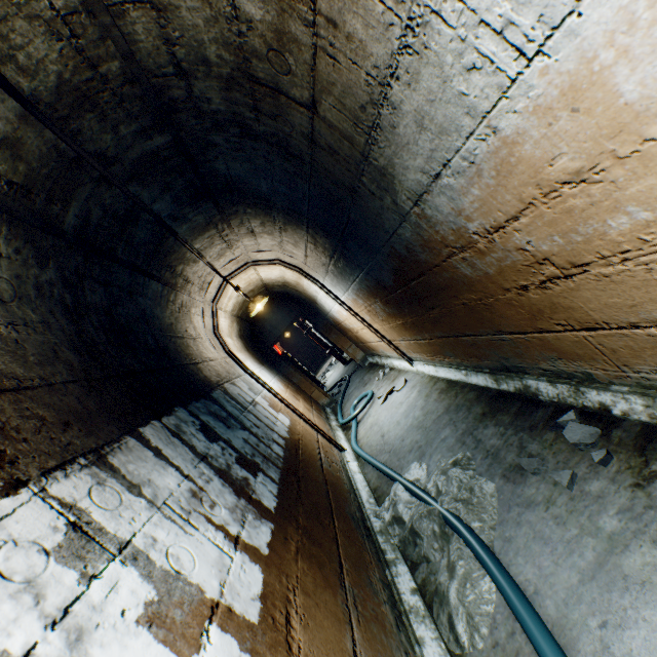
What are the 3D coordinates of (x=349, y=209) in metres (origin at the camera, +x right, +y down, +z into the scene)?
(0.14, -0.80, 2.21)

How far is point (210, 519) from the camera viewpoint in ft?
4.50

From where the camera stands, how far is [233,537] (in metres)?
1.38

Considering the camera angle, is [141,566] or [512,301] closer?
[141,566]

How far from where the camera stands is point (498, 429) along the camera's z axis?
255 cm

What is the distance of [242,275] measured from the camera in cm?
522

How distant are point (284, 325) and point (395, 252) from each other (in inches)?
247

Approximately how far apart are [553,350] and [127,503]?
217 centimetres

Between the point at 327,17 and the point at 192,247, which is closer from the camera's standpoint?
the point at 327,17

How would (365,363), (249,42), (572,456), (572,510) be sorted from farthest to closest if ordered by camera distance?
(365,363) > (572,456) > (572,510) > (249,42)

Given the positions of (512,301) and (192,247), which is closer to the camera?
(512,301)

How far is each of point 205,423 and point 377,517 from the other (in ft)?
5.89

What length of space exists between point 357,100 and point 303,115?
0.41 meters

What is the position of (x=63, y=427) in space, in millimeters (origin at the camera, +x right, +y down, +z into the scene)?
(-980, 366, 1213)

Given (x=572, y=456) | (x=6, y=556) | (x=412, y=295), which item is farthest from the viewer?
(x=412, y=295)

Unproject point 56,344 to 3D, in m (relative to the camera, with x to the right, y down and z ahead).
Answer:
(-1.29, 0.08, 1.56)

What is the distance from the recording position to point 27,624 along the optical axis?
672 mm

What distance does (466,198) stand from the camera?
53.8 inches

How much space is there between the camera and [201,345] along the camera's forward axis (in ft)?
12.6

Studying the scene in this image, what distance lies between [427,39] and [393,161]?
0.55m

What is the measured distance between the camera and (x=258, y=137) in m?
1.99

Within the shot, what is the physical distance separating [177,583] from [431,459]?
250 centimetres

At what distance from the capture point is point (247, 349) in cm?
676
